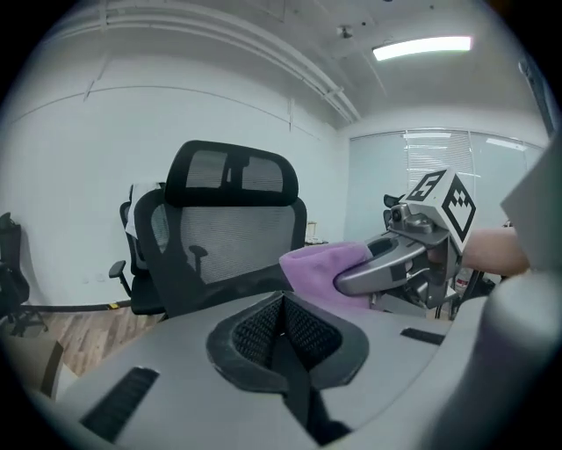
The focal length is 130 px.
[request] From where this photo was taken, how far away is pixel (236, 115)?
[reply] ~1171 millimeters
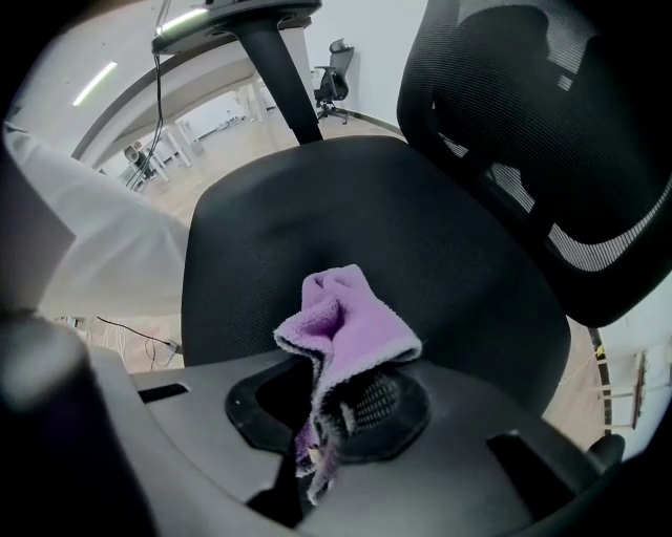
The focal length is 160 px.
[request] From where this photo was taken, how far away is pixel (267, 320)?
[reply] ~127 millimeters
